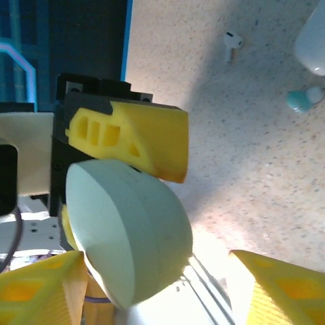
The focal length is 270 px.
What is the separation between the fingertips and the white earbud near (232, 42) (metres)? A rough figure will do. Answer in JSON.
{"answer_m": 0.26}
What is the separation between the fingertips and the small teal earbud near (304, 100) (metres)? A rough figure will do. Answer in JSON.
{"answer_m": 0.18}
